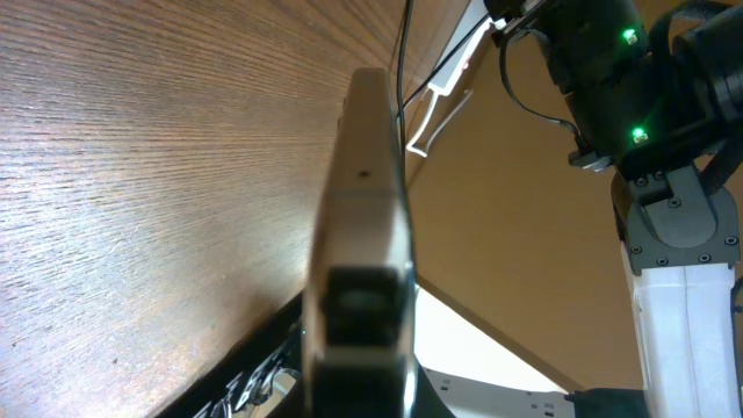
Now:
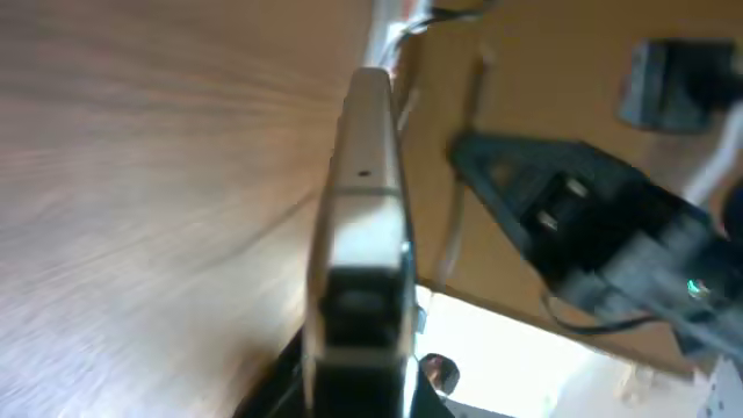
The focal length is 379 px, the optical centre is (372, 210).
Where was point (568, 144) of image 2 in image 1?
moved
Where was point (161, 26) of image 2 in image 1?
out of view
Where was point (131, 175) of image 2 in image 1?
[240, 78]
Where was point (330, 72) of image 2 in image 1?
[418, 43]
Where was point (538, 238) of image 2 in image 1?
moved
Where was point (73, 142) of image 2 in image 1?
[209, 21]
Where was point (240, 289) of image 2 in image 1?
[277, 233]
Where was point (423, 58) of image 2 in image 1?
[486, 62]
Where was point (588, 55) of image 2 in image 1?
hidden
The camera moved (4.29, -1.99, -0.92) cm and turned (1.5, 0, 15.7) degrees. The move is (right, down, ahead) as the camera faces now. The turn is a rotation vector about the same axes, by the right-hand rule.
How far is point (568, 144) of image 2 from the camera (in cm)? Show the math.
Match in image 1: it moved, so can't triangulate
Depth by eye ~ 18.4 cm
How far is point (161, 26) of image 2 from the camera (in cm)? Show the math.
Match in image 1: out of view, so can't triangulate
Depth by eye ~ 17.4 cm
